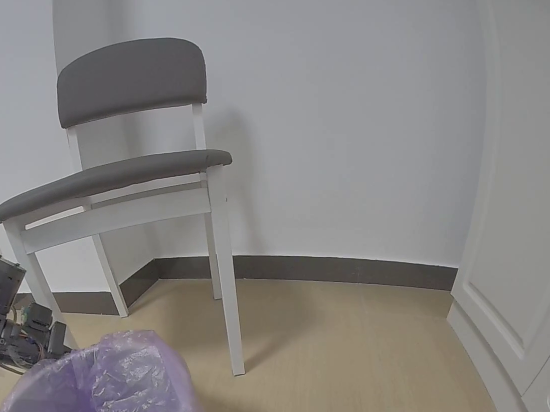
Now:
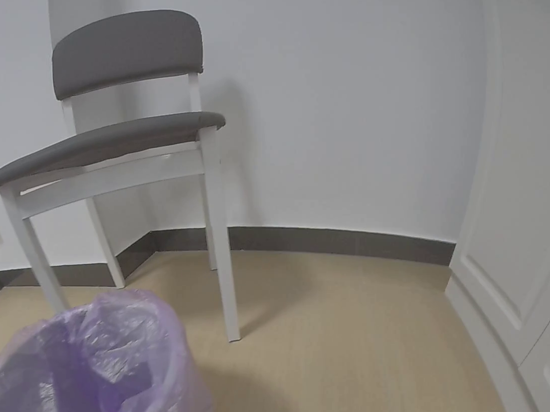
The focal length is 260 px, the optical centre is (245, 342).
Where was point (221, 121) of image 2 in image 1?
[227, 159]
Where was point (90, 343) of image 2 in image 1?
[98, 393]
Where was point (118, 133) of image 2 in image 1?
[124, 171]
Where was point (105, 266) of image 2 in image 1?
[108, 294]
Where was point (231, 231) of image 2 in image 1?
[236, 260]
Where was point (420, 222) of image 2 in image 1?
[421, 248]
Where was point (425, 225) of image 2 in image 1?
[426, 251]
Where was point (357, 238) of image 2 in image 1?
[359, 265]
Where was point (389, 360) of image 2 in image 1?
[394, 392]
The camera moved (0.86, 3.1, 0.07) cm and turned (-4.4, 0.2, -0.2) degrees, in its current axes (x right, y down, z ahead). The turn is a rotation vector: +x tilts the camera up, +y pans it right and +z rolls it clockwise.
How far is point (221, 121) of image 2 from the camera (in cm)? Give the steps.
Same point in image 1: (227, 159)
Lens distortion: too large to triangulate
Estimated depth ≈ 29.9 cm
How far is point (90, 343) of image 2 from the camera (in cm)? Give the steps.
Same point in image 1: (98, 393)
Lens distortion: too large to triangulate
Estimated depth ≈ 29.7 cm
